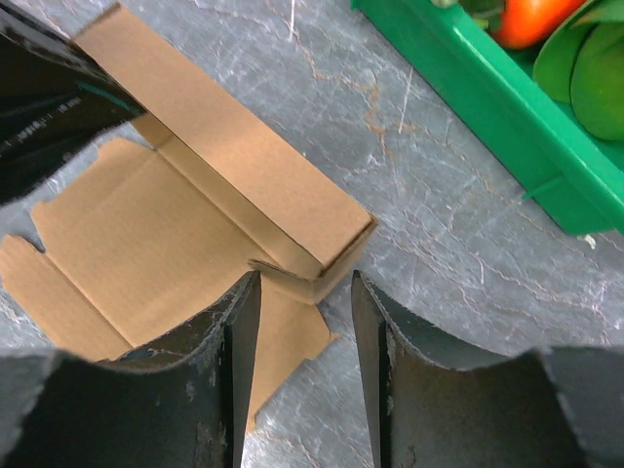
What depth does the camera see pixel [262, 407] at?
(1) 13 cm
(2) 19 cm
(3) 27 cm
2
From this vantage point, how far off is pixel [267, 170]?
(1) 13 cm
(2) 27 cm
1
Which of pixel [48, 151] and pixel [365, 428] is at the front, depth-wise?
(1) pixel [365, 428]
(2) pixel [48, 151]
2
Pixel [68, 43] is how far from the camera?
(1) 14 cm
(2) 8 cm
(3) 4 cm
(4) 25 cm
1
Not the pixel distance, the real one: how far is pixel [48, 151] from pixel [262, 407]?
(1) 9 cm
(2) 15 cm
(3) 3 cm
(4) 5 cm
2
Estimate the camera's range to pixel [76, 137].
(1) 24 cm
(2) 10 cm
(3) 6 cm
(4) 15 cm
4
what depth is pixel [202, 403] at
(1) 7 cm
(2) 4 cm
1
